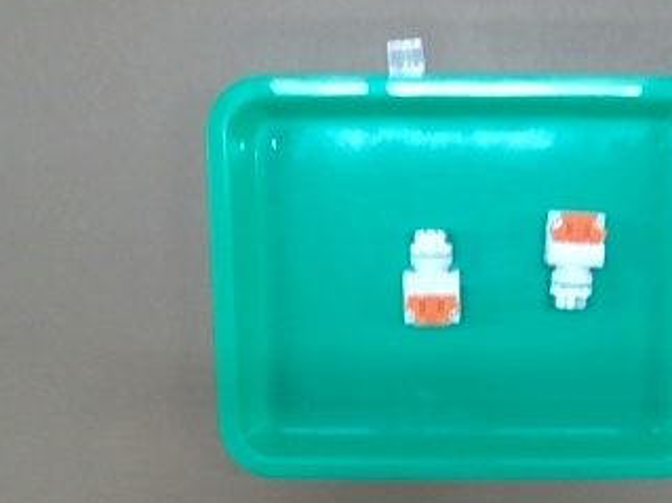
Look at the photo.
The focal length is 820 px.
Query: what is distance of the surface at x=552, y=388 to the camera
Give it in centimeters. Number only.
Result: 54.8
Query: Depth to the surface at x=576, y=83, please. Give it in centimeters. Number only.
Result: 50.7
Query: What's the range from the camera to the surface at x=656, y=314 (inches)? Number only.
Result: 21.0
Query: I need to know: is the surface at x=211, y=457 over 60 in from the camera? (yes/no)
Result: no
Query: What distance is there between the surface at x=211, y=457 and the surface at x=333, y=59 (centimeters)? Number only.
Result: 28.7
